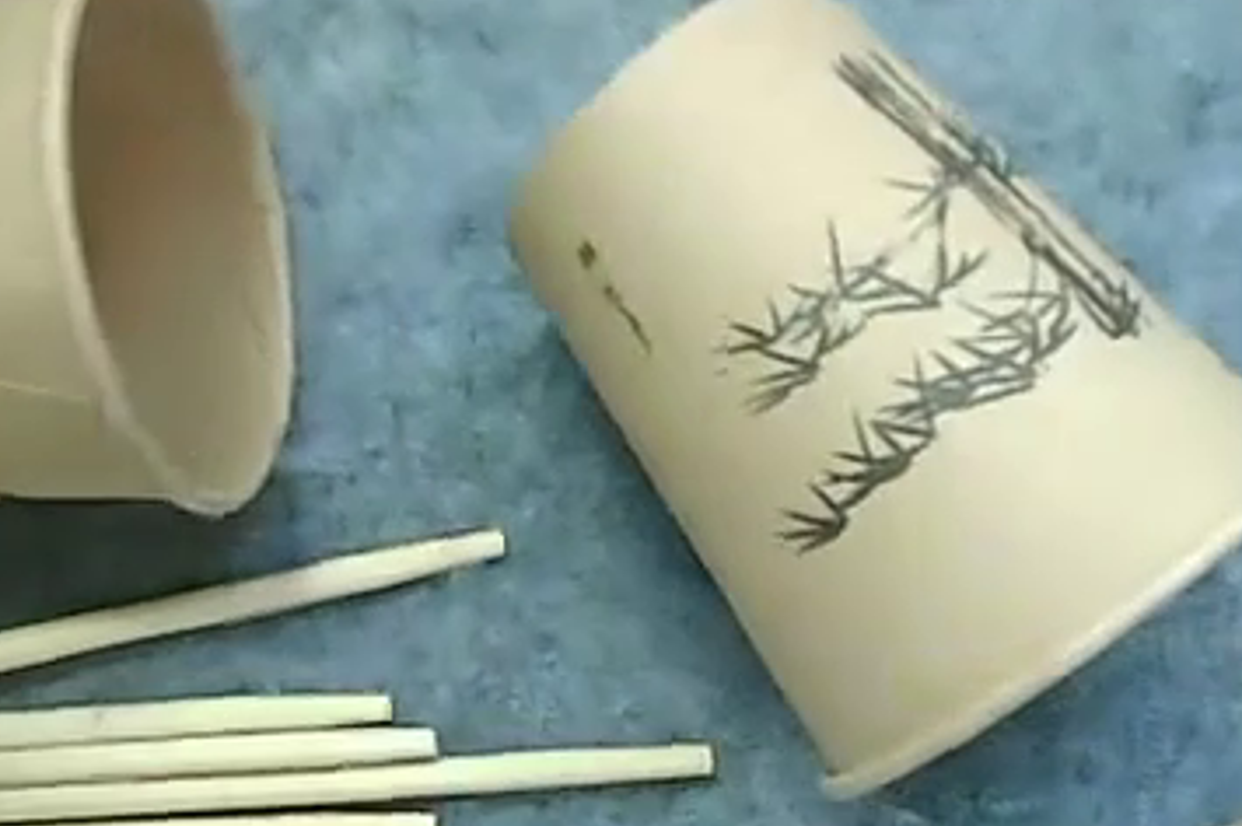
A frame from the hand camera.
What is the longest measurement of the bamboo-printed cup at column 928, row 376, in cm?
8.7
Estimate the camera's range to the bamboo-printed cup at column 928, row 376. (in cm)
17.6
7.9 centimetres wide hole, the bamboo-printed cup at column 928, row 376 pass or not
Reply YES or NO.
YES
